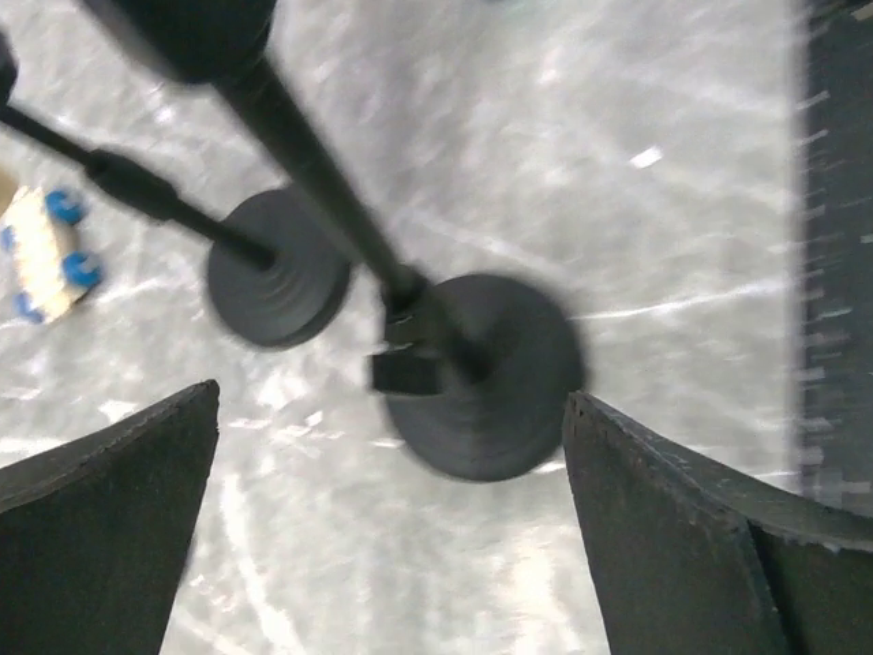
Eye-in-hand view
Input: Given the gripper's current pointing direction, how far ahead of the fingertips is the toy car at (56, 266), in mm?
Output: 229
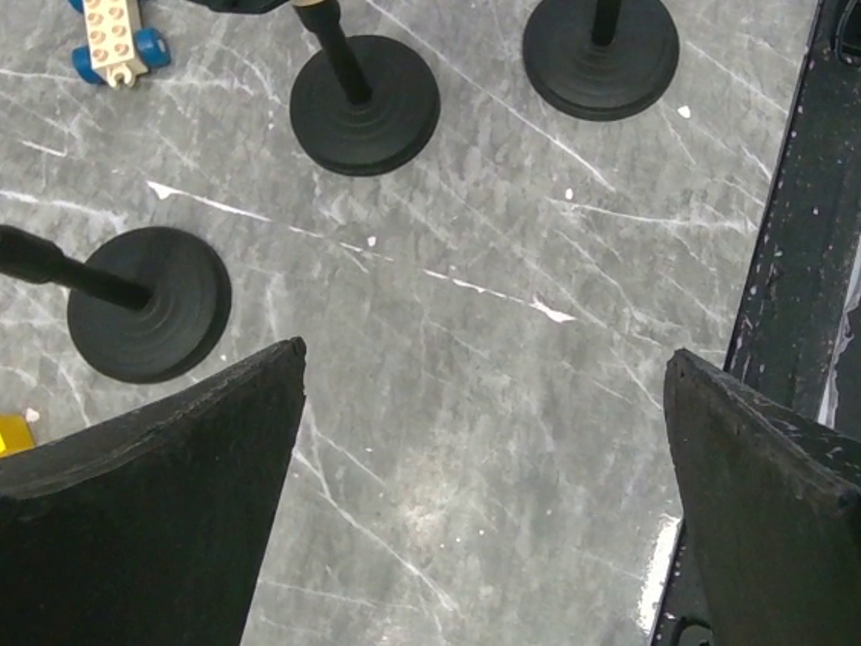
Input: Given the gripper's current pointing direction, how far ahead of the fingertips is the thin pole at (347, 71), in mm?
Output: 301
